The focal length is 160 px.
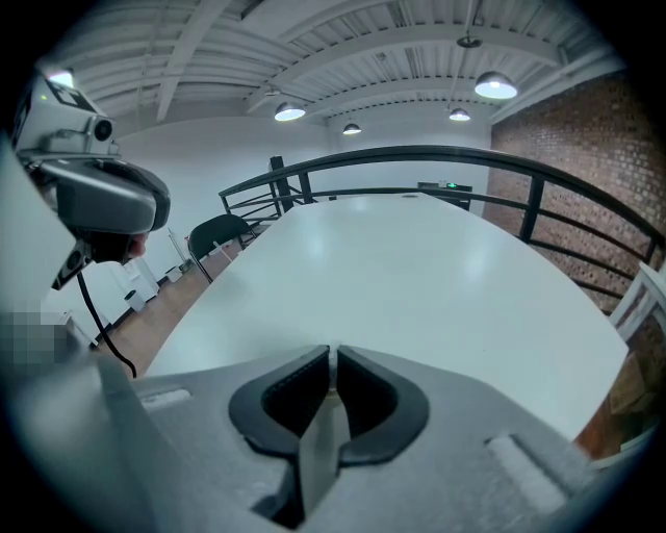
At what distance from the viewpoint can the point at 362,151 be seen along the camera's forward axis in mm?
766

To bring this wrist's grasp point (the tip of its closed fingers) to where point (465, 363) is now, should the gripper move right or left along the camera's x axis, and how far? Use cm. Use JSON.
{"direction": "right", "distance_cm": 11.3}

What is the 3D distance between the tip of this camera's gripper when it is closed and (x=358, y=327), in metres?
0.05

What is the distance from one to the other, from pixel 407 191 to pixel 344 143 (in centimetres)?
552.7

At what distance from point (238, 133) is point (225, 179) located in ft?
3.52

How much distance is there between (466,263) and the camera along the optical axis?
7.49 inches

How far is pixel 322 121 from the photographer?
422.7 centimetres

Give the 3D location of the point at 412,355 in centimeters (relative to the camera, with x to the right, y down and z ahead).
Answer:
(6.5, 7.4, 11.1)

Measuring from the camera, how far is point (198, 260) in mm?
728

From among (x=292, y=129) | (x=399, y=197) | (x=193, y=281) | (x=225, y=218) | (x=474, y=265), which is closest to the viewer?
(x=474, y=265)

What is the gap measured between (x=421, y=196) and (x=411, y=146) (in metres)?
0.32

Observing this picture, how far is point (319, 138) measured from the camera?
14.497 ft

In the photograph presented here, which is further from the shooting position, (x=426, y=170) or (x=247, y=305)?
(x=426, y=170)

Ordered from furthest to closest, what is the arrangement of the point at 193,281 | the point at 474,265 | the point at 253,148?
the point at 253,148 → the point at 193,281 → the point at 474,265

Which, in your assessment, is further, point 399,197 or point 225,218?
point 225,218

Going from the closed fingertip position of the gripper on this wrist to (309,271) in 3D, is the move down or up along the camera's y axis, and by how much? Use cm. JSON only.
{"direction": "up", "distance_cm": 4.4}

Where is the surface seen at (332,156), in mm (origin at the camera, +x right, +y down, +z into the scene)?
(-8, -670, 861)

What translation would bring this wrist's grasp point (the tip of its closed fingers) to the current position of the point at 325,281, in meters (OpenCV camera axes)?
(-0.005, -0.031, 0.103)

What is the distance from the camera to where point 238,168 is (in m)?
2.73

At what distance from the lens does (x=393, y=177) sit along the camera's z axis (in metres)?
4.87

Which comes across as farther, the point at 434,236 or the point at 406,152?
the point at 406,152

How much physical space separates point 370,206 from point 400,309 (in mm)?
430

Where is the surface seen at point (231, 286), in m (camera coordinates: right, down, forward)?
(-0.166, 0.036, 0.229)

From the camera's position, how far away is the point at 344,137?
181.22 inches

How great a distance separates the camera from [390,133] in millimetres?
4025

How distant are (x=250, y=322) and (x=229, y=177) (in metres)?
3.71

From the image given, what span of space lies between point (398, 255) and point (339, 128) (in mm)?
6297
